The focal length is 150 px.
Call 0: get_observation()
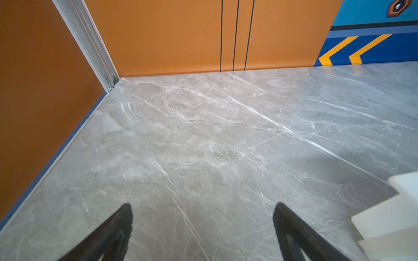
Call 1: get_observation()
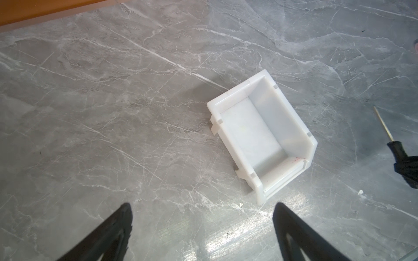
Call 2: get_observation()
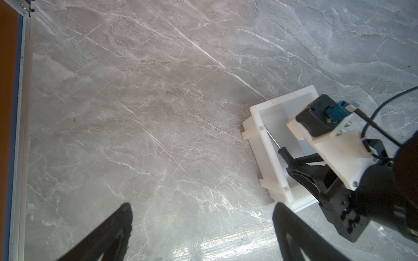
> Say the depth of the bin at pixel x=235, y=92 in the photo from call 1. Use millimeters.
The range from the camera to the bin at pixel x=235, y=92 in the photo from call 1 is 241 millimeters.
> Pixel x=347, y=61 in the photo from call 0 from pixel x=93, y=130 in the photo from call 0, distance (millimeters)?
Measured point to point, pixel x=347, y=61 in the photo from call 0 and pixel x=93, y=130 in the photo from call 0 are 678 millimeters apart.
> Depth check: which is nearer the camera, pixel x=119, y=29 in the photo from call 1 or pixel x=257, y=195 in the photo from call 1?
Of pixel x=119, y=29 in the photo from call 1 and pixel x=257, y=195 in the photo from call 1, the lower depth value goes to pixel x=257, y=195 in the photo from call 1.
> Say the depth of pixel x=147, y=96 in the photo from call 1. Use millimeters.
Seen from the camera, pixel x=147, y=96 in the photo from call 1 lies at a depth of 314 millimeters.
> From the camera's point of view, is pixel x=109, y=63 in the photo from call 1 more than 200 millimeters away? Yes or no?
Yes.
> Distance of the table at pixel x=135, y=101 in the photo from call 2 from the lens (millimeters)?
The distance between the lens and the table at pixel x=135, y=101 in the photo from call 2 is 298 millimeters.
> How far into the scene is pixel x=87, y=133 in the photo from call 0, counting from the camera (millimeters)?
The camera is separated from pixel x=87, y=133 in the photo from call 0 by 280 millimeters.
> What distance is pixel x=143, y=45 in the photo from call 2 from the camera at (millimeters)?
The scene depth at pixel x=143, y=45 in the photo from call 2 is 324 millimeters.
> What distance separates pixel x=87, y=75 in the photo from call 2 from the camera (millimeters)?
Looking through the camera, pixel x=87, y=75 in the photo from call 2 is about 301 millimeters away.
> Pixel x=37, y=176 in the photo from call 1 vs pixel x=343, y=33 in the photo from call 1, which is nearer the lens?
Comparing how far pixel x=37, y=176 in the photo from call 1 and pixel x=343, y=33 in the photo from call 1 are from the camera, the nearer is pixel x=37, y=176 in the photo from call 1.
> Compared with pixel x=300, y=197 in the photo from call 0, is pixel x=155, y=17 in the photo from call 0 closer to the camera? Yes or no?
No.
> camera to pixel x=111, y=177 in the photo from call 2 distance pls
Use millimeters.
Pixel x=111, y=177 in the photo from call 2 appears at a camera distance of 267 millimeters.
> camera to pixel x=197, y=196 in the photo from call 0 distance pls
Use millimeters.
Pixel x=197, y=196 in the photo from call 0 appears at a camera distance of 191 millimeters.
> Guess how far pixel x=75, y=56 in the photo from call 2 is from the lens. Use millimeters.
The scene depth at pixel x=75, y=56 in the photo from call 2 is 306 millimeters.
